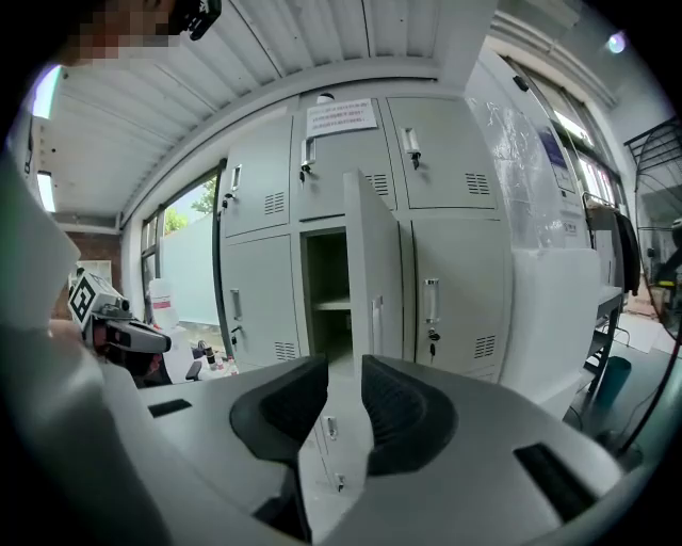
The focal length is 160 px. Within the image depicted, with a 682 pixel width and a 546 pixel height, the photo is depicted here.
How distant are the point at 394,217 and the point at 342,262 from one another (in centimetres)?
35.6

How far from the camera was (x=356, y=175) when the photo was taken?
155mm

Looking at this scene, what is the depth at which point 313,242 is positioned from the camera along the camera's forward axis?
19.85 inches

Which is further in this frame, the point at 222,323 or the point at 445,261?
the point at 222,323

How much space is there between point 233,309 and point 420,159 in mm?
741

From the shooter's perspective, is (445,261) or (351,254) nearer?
(351,254)

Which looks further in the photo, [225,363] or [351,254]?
[225,363]

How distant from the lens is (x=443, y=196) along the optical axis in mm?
352

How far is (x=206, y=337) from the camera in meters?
1.609

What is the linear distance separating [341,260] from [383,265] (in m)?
0.481

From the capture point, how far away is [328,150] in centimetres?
40.2

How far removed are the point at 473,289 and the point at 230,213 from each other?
2.563ft

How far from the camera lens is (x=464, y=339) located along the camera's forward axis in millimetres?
352

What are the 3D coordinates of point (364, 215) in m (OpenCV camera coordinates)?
(0.023, -0.060, 0.164)

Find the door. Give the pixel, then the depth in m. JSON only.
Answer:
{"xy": [373, 267], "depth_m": 0.179}

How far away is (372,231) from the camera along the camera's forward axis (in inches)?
7.18

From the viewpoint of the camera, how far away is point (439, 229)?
35.8 centimetres

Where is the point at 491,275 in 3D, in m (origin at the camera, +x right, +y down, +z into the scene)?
(0.388, 0.007, 0.333)
